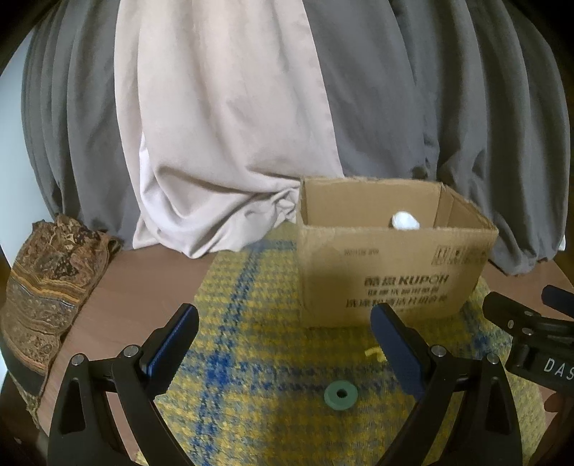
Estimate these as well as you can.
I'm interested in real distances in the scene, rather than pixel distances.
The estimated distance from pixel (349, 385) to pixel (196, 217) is 15 in.
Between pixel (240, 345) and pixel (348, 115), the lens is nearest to pixel (240, 345).
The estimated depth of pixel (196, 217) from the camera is 16 in.
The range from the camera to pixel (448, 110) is 12 in.
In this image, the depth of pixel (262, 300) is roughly 12 in.
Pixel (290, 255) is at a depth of 16 in.
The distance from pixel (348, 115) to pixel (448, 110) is 9 in.
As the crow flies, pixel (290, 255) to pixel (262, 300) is 5 in.
